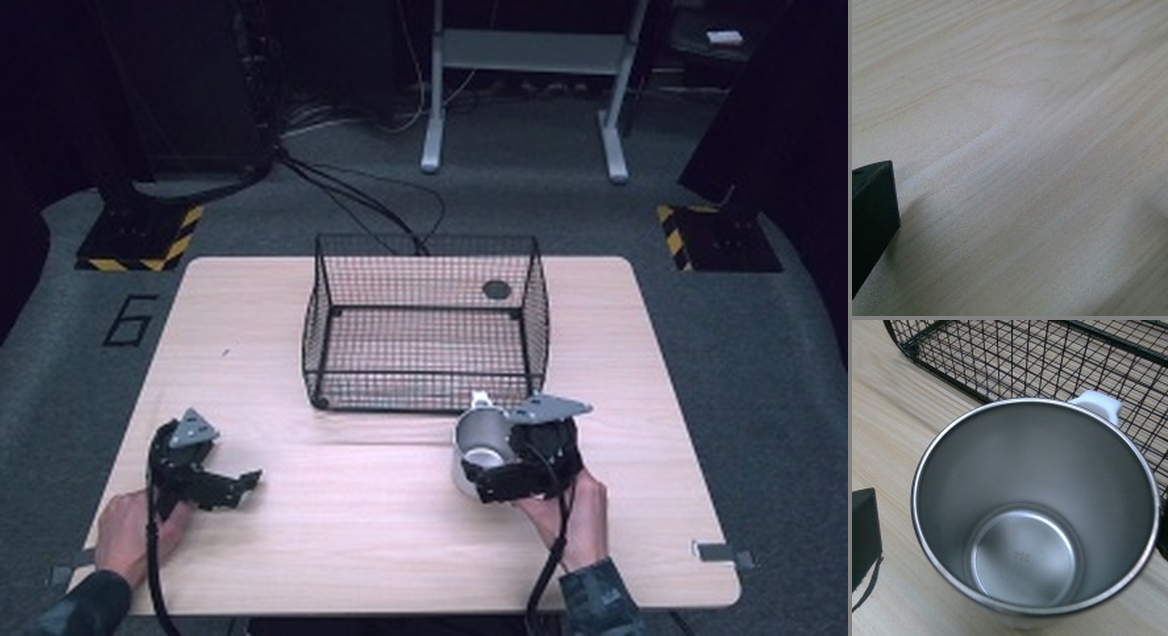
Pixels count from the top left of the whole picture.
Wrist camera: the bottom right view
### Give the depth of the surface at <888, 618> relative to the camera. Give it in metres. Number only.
0.169

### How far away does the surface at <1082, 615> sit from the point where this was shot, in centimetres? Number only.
17.2

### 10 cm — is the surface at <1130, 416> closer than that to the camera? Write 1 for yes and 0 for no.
0

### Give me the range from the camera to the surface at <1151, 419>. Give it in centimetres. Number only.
24.2

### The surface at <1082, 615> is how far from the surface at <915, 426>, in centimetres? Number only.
19.6

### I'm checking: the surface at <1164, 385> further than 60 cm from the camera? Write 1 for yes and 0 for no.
0

